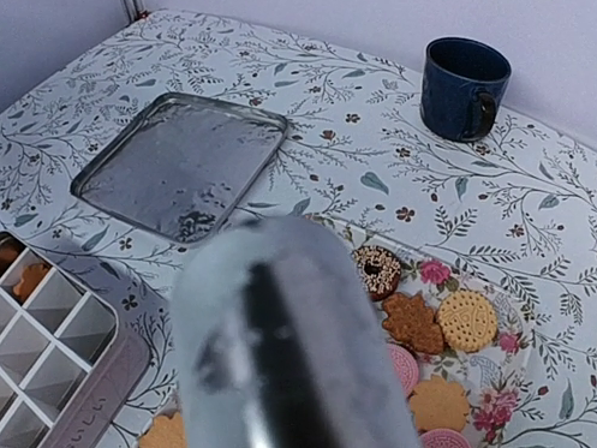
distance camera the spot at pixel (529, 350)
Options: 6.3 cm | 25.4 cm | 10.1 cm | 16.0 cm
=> 25.4 cm
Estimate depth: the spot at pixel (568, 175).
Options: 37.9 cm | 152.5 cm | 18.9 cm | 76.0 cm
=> 37.9 cm
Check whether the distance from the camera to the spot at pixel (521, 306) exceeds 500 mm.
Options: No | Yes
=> No
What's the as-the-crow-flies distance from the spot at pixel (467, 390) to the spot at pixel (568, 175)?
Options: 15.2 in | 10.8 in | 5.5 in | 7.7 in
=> 10.8 in
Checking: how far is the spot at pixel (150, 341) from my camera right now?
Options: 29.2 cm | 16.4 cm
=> 29.2 cm
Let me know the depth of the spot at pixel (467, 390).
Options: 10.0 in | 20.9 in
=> 10.0 in
